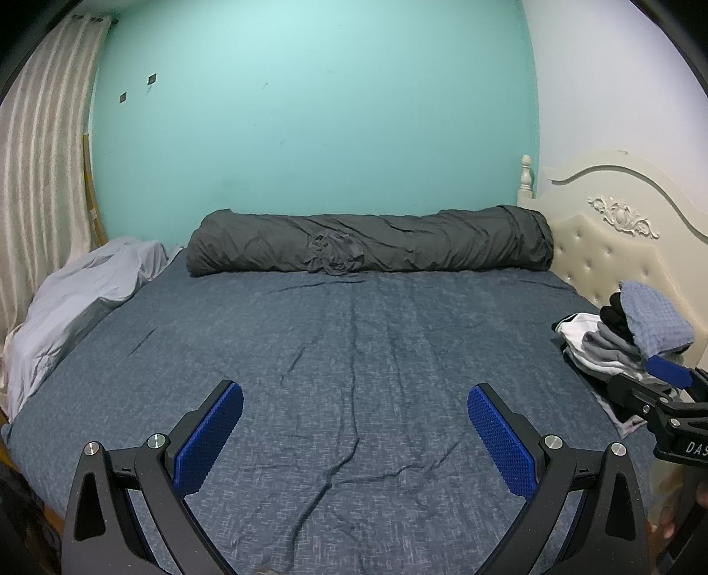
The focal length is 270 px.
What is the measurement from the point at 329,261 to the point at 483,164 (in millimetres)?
964

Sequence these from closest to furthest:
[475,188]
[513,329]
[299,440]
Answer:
[299,440], [513,329], [475,188]

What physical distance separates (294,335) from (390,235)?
641mm

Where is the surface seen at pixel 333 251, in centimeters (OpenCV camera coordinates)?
(-9.5, -21.1, 111.7)

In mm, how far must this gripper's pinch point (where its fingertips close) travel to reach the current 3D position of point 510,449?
80

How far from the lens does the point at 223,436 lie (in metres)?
0.09

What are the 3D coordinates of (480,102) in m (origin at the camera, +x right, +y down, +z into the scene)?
(0.650, -1.048, 1.040)

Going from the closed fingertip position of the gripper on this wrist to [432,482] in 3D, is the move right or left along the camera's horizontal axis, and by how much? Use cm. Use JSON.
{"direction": "right", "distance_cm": 13.0}

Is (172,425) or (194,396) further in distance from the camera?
(194,396)

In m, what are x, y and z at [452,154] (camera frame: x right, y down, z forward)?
(0.490, -0.752, 1.189)

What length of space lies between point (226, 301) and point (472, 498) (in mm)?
945

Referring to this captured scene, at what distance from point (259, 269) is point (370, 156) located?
0.75 m

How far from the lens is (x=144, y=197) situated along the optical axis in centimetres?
120.8

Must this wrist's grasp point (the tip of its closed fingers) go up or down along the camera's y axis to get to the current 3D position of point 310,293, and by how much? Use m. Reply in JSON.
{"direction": "up", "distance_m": 0.067}

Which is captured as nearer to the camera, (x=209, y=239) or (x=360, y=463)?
(x=360, y=463)

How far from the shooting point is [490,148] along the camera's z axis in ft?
3.80

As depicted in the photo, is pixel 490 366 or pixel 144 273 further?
pixel 144 273

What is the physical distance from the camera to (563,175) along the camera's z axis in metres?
0.86

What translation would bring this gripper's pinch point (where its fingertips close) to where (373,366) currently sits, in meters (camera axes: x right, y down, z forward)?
(0.042, 0.122, 0.524)

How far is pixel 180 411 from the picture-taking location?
0.48 meters

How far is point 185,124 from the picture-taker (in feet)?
3.44

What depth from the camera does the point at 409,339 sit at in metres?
0.75

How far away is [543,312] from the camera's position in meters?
0.82

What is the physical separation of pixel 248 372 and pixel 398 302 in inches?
21.40

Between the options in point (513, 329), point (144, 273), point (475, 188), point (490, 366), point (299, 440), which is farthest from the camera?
point (475, 188)

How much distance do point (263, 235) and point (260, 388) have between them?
747 mm

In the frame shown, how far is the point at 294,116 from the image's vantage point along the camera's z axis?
1.10 m
